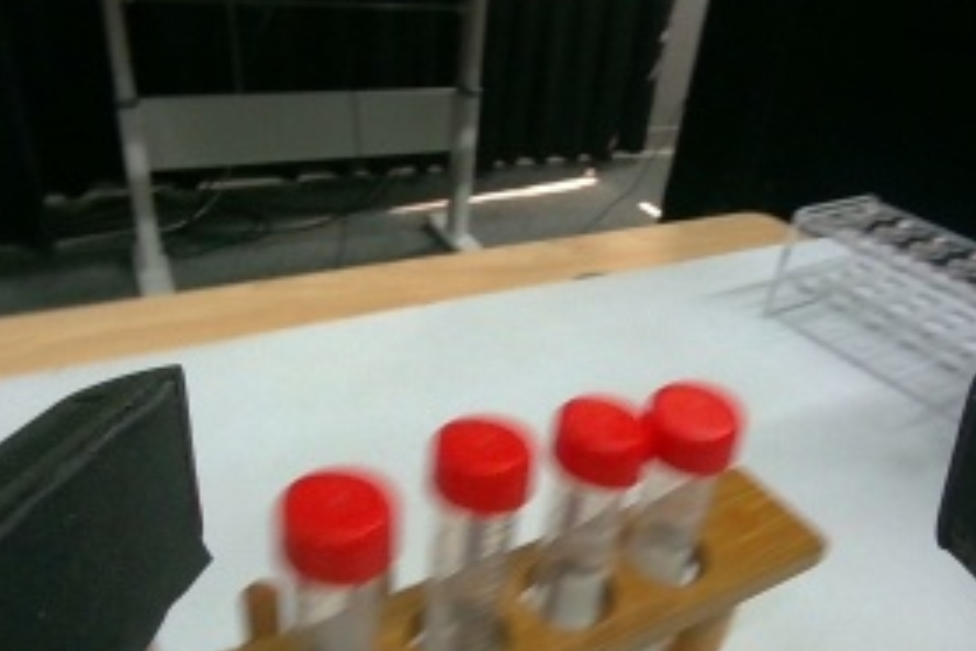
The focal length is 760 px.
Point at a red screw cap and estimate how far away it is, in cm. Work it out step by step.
Location: (603, 446)
Edges: (557, 442), (648, 442)
Size in the image = 648 − 557 = 91 px
Actual size ≈ 1.9 cm
Distance from the camera = focal length × actual size / size in the image = 760 × 1.9 / 91 = 15.9 cm
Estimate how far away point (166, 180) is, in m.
2.062
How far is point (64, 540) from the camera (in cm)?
6.4
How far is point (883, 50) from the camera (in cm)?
113.2
